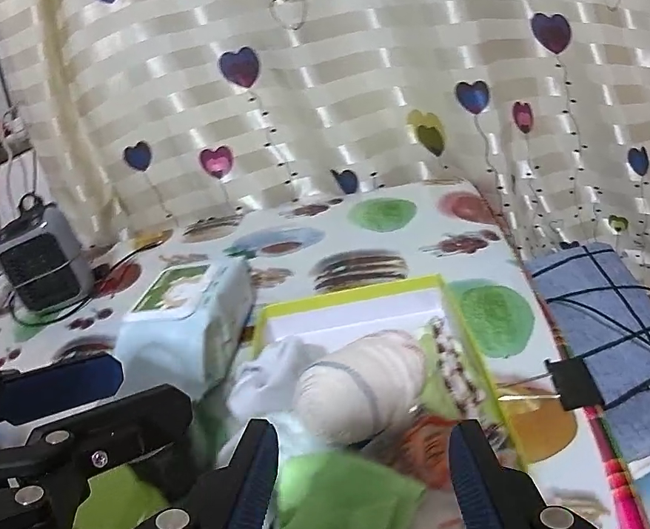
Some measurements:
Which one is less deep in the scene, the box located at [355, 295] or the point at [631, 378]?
The box located at [355, 295]
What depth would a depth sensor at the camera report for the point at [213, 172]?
0.667 m
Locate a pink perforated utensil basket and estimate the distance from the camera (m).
Not in the image
